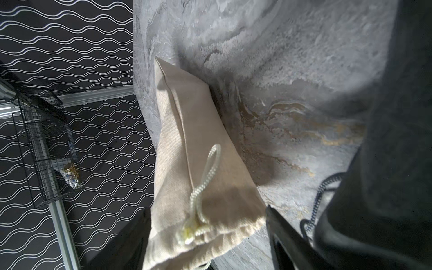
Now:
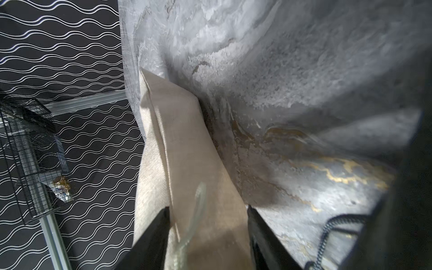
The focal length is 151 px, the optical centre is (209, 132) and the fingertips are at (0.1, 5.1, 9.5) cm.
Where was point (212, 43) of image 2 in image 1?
[225, 32]
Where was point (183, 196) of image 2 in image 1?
[197, 157]
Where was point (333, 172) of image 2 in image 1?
[326, 137]
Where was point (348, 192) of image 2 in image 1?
[339, 153]
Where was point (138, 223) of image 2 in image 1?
[158, 189]
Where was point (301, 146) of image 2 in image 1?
[300, 117]
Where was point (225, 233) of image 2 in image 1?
[232, 188]
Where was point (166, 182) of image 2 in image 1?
[183, 147]
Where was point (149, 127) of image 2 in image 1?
[167, 105]
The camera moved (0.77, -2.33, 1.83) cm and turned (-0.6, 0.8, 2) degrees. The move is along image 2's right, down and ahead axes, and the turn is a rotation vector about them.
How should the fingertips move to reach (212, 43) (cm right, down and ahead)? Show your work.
Match in image 1: (225, 32)
Lens distortion: small, but non-square pixels can throw off triangulation
Depth by eye ≈ 14.1 cm
Right of the camera ≈ 0.4 cm
Down from the camera ≈ -7.8 cm
Offset = (right, down, depth) - fingertips = (0.4, -7.8, 14.1) - (0.1, 5.1, 9.5) = (0.3, -12.9, 4.6) cm
Would the fingertips close on that exact spot? no
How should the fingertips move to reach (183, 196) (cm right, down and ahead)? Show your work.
Match in image 1: (197, 157)
Lens distortion: small
Without the rotation = (197, 157) rotated by (0.6, -0.8, -2) degrees = (196, 156)
Parallax in y = 156 - 196 = -40 px
Pixels from centre = 156 - 132 = 24 px
Depth = (focal length · move down - pixels from centre · move ahead) / parallax = (151 · (-2.33) - 24 · 1.83) / (-40) = (-351.83 - 43.92) / (-40) = -395.75 / (-40) = 9.9 cm
Right of the camera ≈ -1.7 cm
Down from the camera ≈ 3.9 cm
Offset = (right, down, depth) - fingertips = (-1.7, 3.9, 9.9) - (0.1, 5.1, 9.5) = (-1.8, -1.2, 0.4) cm
Would the fingertips close on that exact spot? maybe
